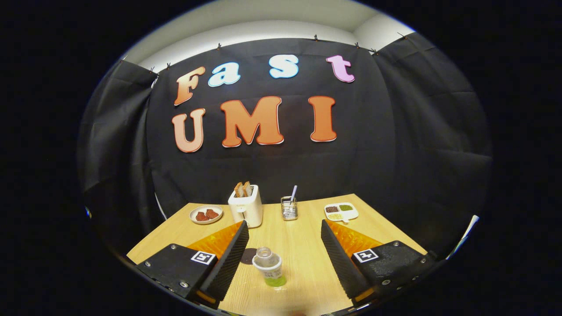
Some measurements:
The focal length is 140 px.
How far does the camera sit from the wooden table located at (x=303, y=245)? (in inches) 16.0 inches.
I want to know how far the white toaster located at (x=246, y=207) is from the camera. (in inches) 20.4 inches.
Of the dark round coaster located at (x=248, y=256) and the surface at (x=282, y=184), which lies nearer to the camera? The dark round coaster located at (x=248, y=256).
distance camera the divided dish located at (x=341, y=211)
(in inches) 23.1 inches.
Checking: how far is the surface at (x=221, y=250) from my camera right now? (in inches) 3.2 inches.
